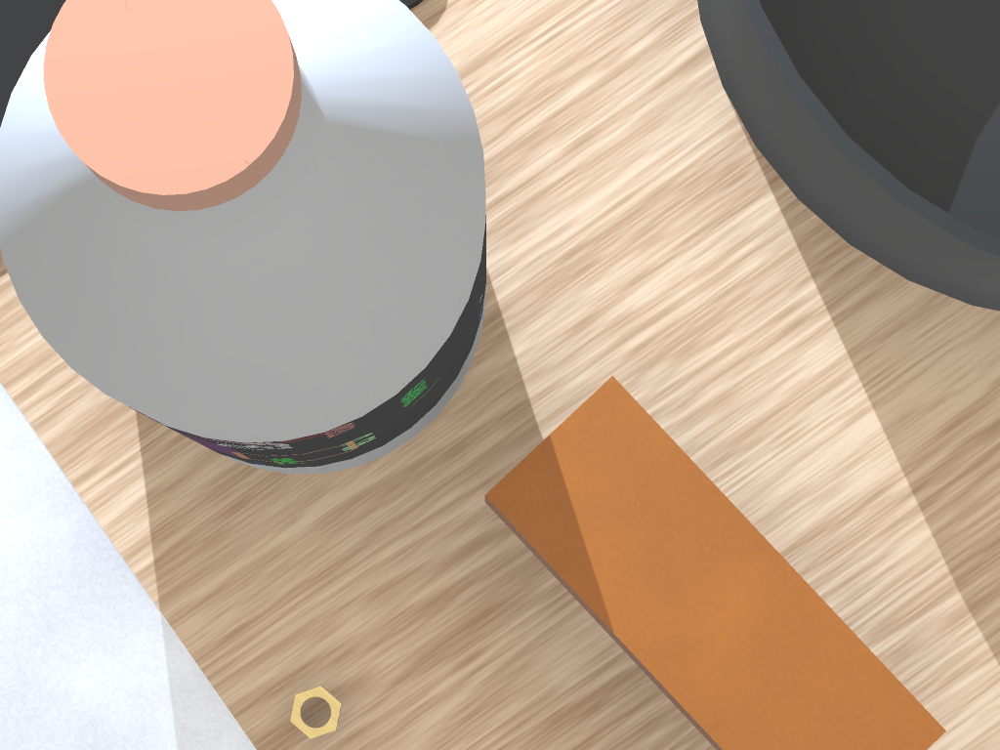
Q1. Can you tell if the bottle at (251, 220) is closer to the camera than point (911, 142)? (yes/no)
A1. yes

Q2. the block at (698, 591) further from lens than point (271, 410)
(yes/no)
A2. yes

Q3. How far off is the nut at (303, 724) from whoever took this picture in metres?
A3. About 0.691 m from the camera.

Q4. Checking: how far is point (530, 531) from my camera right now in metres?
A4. Maybe 0.650 m.

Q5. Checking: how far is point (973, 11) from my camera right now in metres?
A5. It's roughly 0.702 m from the lens.

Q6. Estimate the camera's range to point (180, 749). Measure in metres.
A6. 0.696 m.

